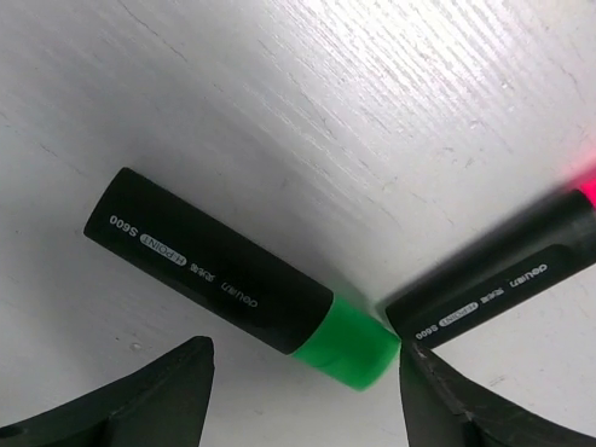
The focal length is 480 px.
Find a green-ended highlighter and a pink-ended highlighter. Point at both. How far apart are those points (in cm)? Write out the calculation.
Green-ended highlighter: at (151, 228), depth ≈ 13.3 cm
Pink-ended highlighter: at (589, 222), depth ≈ 14.7 cm
Gap across the image ≈ 13.1 cm
Depth gap = 14.7 - 13.3 = 1.4 cm
Straight-line distance = √(gap across the image² + depth gap²) = √(13.1² + 1.4²) = 13.2 cm
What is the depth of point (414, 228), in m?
0.16
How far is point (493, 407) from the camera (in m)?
0.09
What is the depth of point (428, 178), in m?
0.15
